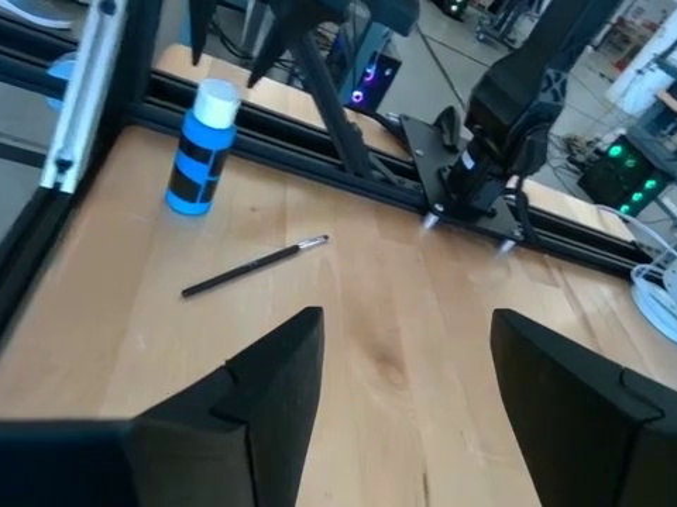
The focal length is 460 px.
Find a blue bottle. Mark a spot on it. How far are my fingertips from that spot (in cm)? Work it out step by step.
Where the fingertips would meet: pixel (414, 328), depth: about 10.9 cm
Blue bottle: pixel (208, 128), depth: about 30.1 cm
Forward = object depth - fingertip depth = 30.1 - 10.9 = 19.2 cm
Right of the fingertips: about -11.7 cm
Down from the fingertips: about -9.8 cm
Distance = sqrt(forward^2 + right^2 + down^2) = sqrt(19.2^2 + (-11.7)^2 + (-9.8)^2) = 24.5 cm
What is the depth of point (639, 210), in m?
3.29
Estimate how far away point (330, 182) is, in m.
0.46
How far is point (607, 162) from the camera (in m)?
3.42
